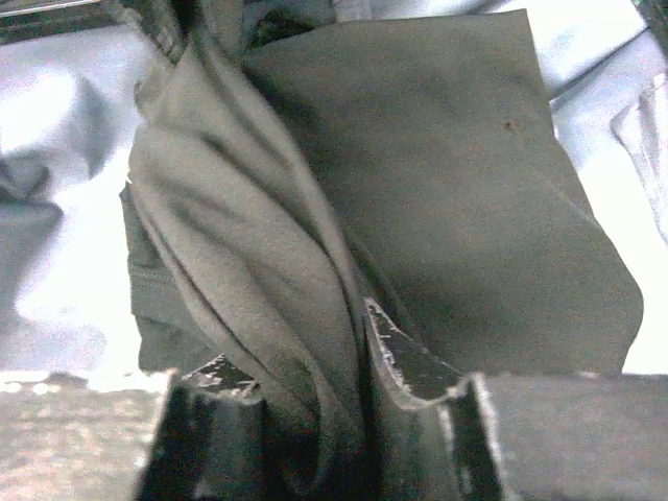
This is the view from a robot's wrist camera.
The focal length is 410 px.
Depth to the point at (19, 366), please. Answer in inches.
8.5 in or so.
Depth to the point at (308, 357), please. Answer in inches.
3.6 in or so.
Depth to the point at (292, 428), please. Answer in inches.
3.4 in or so.
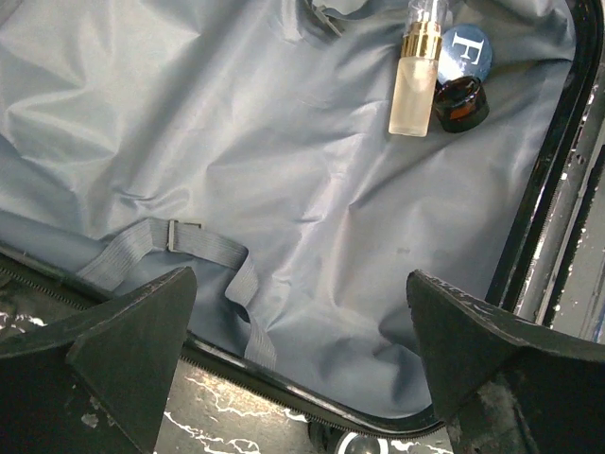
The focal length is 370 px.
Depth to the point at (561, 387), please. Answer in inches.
2.4 in or so.
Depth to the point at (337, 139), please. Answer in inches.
13.3 in or so.
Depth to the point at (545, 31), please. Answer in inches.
13.0 in or so.
